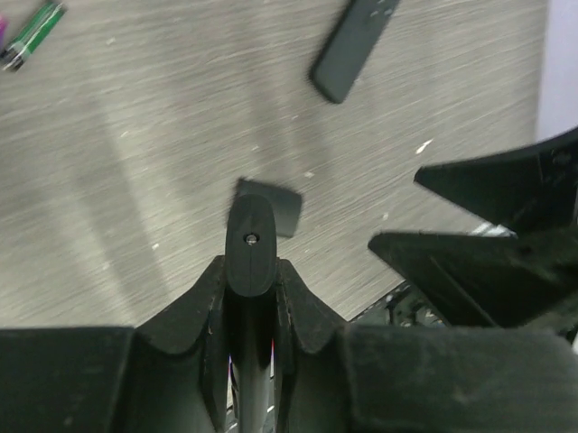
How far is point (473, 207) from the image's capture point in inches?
10.81

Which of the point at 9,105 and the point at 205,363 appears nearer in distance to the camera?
the point at 205,363

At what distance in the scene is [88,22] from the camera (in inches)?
8.18

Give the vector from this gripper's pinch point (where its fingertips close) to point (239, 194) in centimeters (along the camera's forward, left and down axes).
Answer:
(14.8, 2.2, -3.6)

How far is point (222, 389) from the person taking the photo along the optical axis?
9.6 centimetres

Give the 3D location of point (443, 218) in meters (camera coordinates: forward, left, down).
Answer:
(0.502, -0.191, 0.003)

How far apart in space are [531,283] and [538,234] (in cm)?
2.2

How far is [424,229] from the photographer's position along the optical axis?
0.479 m

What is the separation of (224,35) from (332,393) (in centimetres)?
26.7

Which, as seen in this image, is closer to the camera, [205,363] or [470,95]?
[205,363]

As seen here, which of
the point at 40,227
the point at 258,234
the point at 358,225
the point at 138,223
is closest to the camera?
the point at 258,234

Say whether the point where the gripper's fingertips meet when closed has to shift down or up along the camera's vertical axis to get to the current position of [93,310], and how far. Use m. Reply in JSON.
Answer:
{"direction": "down", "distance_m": 0.044}

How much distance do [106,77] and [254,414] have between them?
199mm

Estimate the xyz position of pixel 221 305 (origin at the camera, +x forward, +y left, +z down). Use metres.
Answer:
(0.095, 0.017, 0.022)

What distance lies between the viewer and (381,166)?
400 millimetres

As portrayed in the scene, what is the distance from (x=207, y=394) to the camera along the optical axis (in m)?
0.068

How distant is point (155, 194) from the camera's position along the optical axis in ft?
0.840

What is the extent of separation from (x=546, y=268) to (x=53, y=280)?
0.259 metres

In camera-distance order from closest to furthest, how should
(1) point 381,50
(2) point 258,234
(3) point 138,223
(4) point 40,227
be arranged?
(2) point 258,234 < (4) point 40,227 < (3) point 138,223 < (1) point 381,50

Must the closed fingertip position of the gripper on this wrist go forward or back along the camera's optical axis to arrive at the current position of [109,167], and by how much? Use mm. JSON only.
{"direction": "forward", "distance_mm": 84}

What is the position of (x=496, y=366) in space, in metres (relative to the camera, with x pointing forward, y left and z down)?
(0.034, -0.017, 0.012)

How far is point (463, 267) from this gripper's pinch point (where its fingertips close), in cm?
11.5

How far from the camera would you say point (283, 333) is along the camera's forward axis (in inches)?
3.06

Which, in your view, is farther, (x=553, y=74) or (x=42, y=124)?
(x=553, y=74)

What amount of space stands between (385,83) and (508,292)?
24.3 cm

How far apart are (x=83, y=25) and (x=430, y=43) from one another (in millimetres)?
331

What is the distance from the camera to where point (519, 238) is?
18.6 cm
